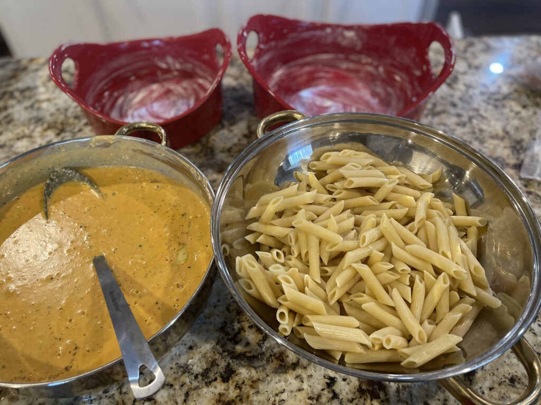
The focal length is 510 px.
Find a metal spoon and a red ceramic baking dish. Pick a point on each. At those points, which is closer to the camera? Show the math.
Metal spoon: at (128, 334), depth ≈ 38.4 cm
Red ceramic baking dish: at (342, 66), depth ≈ 67.6 cm
Depths: 38.4 < 67.6
Closer to the camera: metal spoon
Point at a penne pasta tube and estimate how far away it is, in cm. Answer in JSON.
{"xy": [437, 261], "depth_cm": 42.1}
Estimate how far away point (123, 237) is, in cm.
48.3
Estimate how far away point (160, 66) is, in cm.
66.1
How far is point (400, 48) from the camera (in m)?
0.638
